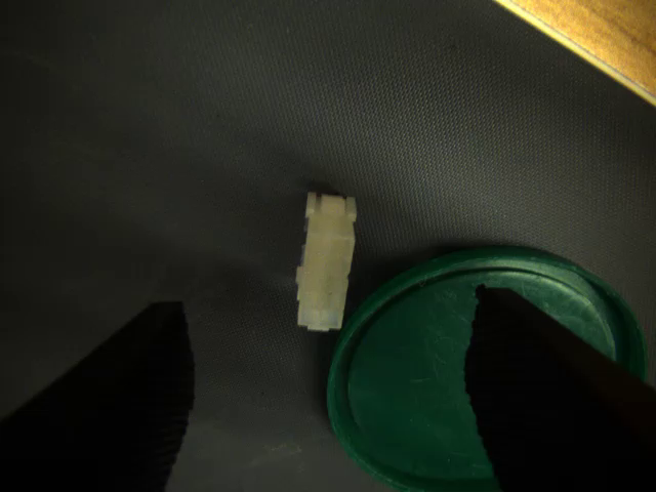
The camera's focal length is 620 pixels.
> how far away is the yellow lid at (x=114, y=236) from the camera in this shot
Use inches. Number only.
Not found
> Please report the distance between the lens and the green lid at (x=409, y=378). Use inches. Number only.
6.8
